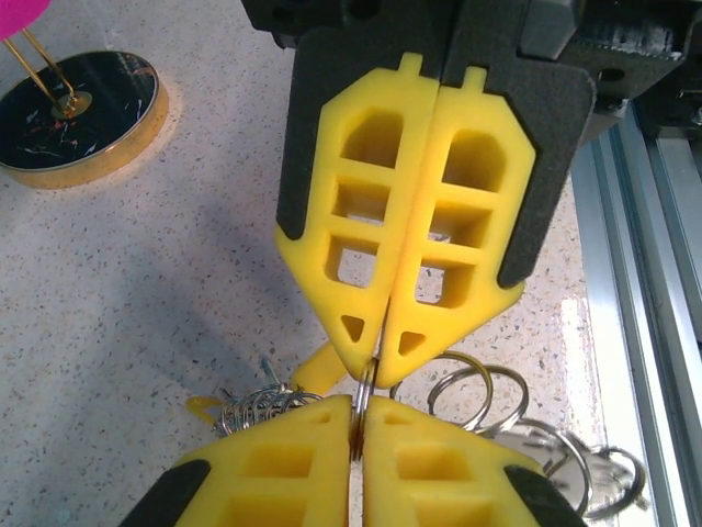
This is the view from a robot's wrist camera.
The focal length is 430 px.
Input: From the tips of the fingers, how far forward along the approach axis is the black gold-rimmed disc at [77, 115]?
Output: 31 centimeters
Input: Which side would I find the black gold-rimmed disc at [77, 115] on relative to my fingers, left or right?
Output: left
